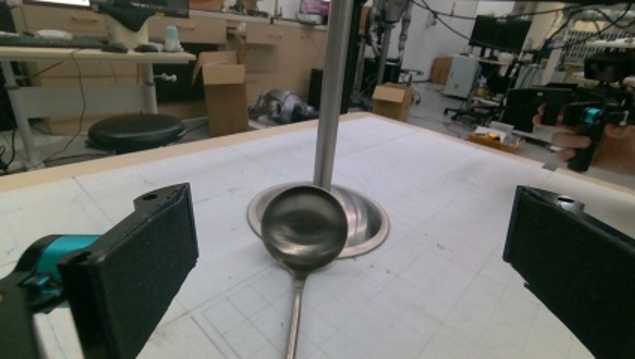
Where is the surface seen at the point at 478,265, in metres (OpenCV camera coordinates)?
(0.146, 0.078, 0.294)

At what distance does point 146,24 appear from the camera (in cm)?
154.8

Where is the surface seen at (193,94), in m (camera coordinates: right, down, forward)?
(-1.013, -0.693, 2.656)

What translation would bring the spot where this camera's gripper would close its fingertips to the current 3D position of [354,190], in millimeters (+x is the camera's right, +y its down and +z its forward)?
(36, 7, 291)

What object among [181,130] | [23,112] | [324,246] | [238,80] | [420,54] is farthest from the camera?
[420,54]

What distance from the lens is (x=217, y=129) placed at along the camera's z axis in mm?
2429

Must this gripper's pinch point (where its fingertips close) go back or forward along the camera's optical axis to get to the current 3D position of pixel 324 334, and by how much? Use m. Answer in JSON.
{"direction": "forward", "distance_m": 0.098}

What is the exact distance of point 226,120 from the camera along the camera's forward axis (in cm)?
241.7

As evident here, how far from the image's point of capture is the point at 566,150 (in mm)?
396

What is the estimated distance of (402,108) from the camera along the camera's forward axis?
3.051 m

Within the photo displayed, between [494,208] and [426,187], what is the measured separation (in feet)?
0.283

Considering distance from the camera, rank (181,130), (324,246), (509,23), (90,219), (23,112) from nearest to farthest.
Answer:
(324,246) → (90,219) → (181,130) → (23,112) → (509,23)

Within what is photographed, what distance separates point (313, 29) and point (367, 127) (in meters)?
2.864

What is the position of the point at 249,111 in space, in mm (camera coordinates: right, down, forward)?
(-576, -575, 2744)

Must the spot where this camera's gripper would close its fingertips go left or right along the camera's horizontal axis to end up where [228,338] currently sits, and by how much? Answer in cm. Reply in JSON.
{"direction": "left", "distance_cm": 6.5}

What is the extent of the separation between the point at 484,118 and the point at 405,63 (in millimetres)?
1503

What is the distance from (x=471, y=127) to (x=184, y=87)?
9.229 feet

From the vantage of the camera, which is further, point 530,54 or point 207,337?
point 530,54

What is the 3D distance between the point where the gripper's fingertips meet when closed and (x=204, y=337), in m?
0.148

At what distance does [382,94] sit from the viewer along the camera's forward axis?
3.061 meters

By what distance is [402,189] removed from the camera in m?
0.427

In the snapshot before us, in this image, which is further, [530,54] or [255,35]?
[530,54]

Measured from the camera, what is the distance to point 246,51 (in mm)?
2689

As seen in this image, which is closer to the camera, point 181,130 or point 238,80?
point 181,130

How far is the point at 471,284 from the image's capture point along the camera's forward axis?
0.883ft

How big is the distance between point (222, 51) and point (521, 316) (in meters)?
2.728

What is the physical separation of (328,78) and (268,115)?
2.509 meters
